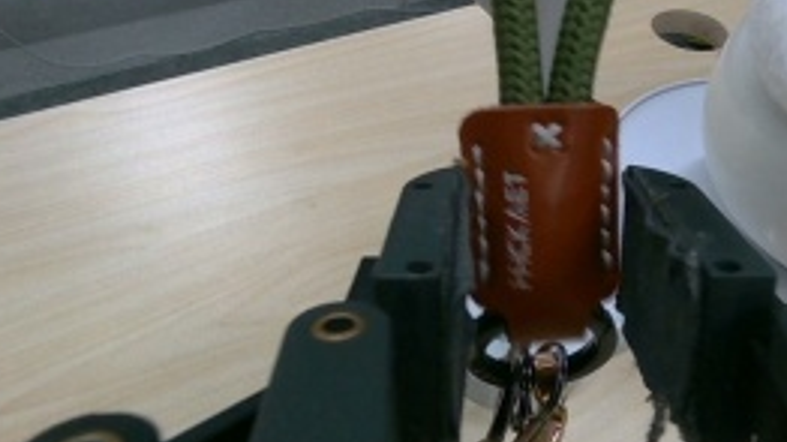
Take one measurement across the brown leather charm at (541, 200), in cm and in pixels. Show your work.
Physical span ≈ 3.5 cm
Opposite edges: (538, 108), (548, 339)
Span in the image = sqrt((548 - 538)^2 + (339 - 108)^2) = 231 px
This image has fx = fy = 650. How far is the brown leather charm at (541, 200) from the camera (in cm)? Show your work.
Depth = focal length * physical span / span in the image = 650 * 3.5 / 231 = 9.8 cm
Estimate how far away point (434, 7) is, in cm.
170.2
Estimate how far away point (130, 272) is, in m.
0.257
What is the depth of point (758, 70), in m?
0.205
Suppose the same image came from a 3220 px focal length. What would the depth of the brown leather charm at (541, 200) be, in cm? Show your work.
Depth = focal length * physical span / span in the image = 3220 * 3.5 / 231 = 48.8 cm
